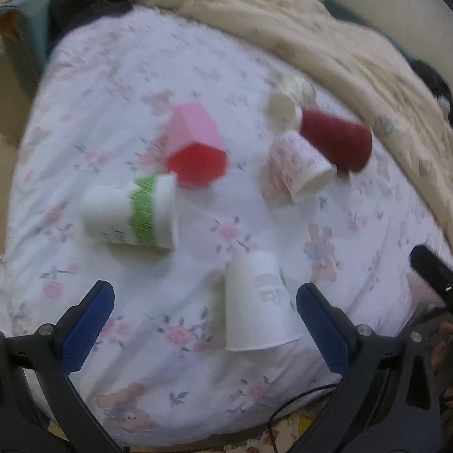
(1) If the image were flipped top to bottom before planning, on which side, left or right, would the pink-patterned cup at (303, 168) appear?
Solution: Right
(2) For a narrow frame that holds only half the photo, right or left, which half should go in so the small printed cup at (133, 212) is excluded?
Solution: Right
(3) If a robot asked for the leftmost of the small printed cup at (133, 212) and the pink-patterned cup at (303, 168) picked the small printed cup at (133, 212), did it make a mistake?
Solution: No
